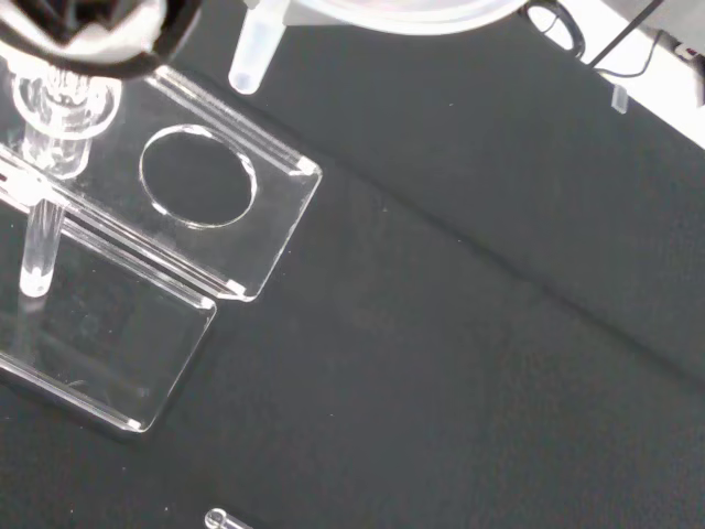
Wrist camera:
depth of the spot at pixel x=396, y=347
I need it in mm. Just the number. 508
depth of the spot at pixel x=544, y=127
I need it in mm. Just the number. 716
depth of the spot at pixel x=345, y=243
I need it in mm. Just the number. 529
